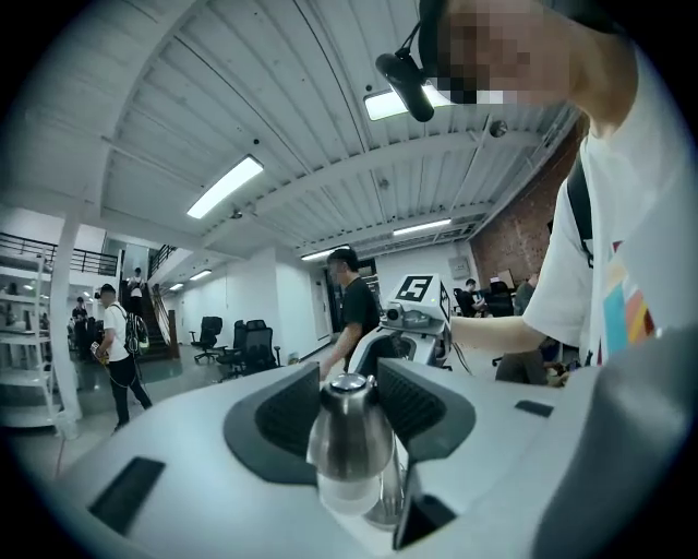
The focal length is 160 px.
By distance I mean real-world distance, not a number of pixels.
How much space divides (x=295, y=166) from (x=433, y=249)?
425.1 cm

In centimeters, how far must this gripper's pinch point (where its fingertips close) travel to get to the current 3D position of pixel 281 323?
361.9

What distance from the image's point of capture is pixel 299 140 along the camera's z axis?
55.04 inches

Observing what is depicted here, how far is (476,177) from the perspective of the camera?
2153 millimetres

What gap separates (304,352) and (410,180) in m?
4.219

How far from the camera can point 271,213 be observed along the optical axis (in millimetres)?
2520

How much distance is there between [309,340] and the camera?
13.404ft

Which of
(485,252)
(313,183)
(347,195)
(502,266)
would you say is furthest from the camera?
(485,252)

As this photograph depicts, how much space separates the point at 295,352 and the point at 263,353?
125.7 centimetres

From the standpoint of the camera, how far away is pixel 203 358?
294.8 centimetres

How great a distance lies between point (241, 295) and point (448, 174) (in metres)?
4.871

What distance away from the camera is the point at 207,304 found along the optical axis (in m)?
3.793

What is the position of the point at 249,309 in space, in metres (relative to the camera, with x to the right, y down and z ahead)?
(-2.317, 0.717, 3.479)

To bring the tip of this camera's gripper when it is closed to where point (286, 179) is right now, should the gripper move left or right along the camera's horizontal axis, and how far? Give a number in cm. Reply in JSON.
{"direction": "left", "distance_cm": 83.5}

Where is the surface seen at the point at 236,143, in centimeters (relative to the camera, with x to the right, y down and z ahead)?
(-113.9, -137.3, 119.3)

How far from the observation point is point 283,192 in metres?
2.041

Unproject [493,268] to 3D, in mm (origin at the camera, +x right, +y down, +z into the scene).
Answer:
(3885, -290, 3583)

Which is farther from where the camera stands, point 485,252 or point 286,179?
point 485,252

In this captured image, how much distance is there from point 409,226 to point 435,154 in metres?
1.764

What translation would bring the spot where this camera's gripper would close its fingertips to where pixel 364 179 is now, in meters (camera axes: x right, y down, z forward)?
(0.228, -1.494, 2.065)

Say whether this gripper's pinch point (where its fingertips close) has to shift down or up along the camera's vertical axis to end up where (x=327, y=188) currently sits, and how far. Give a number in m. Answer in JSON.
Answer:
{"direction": "up", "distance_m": 1.388}

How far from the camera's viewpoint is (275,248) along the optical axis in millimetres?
3530

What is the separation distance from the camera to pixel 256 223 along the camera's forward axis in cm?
248.5

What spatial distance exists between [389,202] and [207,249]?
12.307 feet

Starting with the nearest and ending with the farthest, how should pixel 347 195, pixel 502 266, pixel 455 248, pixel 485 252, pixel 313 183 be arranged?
1. pixel 313 183
2. pixel 347 195
3. pixel 502 266
4. pixel 485 252
5. pixel 455 248

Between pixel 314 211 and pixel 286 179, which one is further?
pixel 314 211

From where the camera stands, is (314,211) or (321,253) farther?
(321,253)
